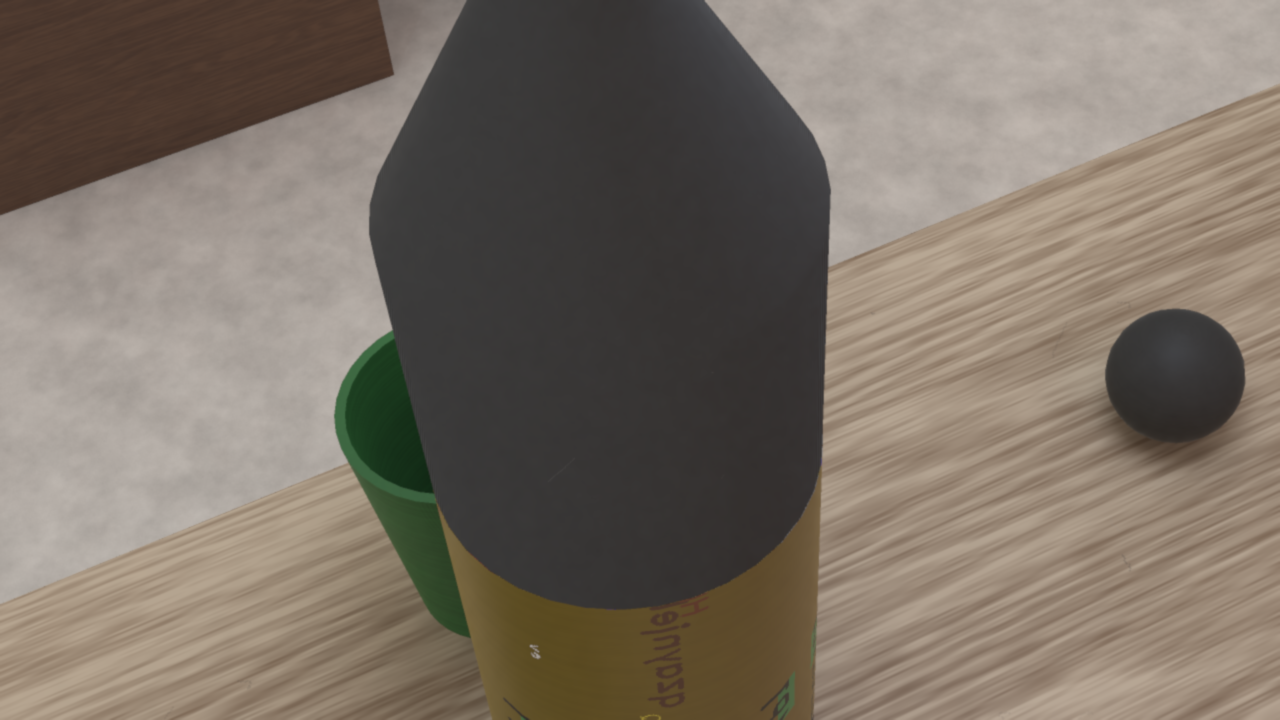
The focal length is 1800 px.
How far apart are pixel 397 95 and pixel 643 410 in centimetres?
181.1

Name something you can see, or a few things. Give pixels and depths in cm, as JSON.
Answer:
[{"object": "ball", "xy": [1175, 375], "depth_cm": 55.1}]

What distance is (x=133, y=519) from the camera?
172.5cm

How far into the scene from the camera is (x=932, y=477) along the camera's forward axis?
579 millimetres

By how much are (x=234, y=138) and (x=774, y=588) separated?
5.767 ft

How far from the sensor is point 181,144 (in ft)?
6.674

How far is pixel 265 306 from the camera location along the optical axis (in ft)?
6.195

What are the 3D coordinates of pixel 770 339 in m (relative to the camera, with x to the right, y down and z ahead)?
(0.024, -0.004, 0.327)

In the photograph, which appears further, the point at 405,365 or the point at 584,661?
the point at 584,661

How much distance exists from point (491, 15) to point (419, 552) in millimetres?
241

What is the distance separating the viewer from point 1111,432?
586mm

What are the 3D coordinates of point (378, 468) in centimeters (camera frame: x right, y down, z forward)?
(-7.6, 3.2, 52.3)

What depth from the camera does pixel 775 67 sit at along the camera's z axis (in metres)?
2.076

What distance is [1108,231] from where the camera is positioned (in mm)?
641

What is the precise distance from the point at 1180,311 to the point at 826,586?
0.463 ft

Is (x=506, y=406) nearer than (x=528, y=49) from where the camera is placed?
No

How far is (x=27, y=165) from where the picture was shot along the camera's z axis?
1.962 metres

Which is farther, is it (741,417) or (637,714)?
(637,714)
